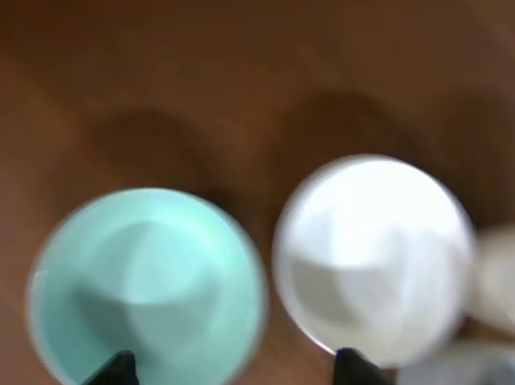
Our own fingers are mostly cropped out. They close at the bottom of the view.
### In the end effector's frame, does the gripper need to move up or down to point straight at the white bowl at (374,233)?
Down.

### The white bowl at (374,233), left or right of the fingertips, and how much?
0.091 m to the right.

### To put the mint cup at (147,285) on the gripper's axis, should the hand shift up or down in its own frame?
Down.

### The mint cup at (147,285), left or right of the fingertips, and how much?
0.059 m to the left.

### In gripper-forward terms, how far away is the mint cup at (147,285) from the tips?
0.174 m.

